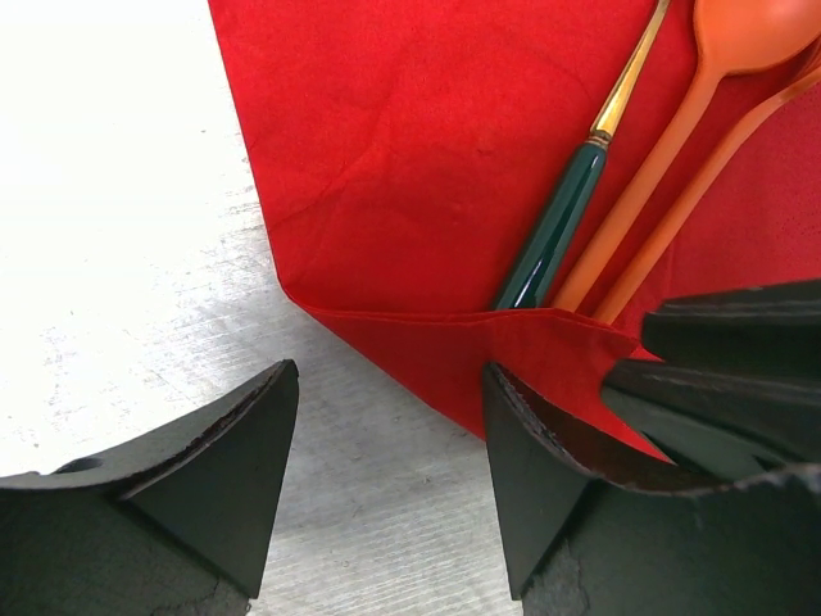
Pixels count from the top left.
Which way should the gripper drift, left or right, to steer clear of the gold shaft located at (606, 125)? left
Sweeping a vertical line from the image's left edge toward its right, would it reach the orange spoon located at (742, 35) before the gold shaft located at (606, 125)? no
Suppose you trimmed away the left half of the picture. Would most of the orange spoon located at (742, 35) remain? yes
